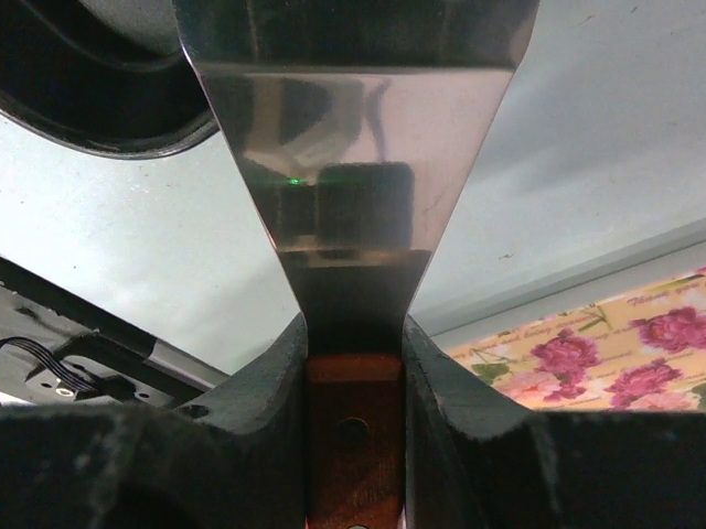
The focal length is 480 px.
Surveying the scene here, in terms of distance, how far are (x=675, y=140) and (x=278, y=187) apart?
0.425 ft

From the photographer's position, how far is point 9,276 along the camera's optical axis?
0.220 metres

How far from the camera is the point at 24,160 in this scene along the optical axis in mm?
168

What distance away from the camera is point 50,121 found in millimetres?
126

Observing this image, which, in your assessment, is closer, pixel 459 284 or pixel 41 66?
pixel 41 66

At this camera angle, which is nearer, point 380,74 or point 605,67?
point 380,74

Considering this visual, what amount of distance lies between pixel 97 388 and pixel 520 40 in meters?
0.300

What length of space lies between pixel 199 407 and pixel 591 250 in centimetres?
16.1

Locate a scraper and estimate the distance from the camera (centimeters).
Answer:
[354,165], 8.3 centimeters

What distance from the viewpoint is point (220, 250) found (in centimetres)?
19.8

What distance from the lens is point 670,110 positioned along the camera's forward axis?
138 millimetres

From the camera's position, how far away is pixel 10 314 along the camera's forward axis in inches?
9.44

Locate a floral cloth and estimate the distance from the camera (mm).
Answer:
(658, 331), 212 mm

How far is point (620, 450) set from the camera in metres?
0.033

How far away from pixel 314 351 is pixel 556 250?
11.5 cm

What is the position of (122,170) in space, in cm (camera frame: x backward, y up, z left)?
(-16.8, 3.3, 8.2)

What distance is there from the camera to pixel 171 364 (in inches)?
10.81

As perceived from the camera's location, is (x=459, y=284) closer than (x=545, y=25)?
No

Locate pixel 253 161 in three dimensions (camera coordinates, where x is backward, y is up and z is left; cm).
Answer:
(-8.3, 1.8, 1.8)
